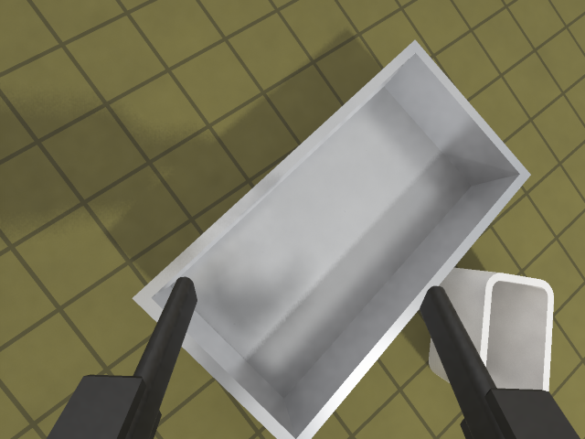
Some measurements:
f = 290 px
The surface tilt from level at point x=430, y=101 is 90°.
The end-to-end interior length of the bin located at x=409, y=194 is 26.4 centimetres.
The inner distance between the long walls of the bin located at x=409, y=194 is 13.1 centimetres.
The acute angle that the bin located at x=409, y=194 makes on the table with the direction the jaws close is 47°.
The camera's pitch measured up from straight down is 12°.
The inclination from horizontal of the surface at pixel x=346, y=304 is 0°.
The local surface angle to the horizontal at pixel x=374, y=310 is 90°.
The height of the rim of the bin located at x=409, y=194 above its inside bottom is 5.1 centimetres.
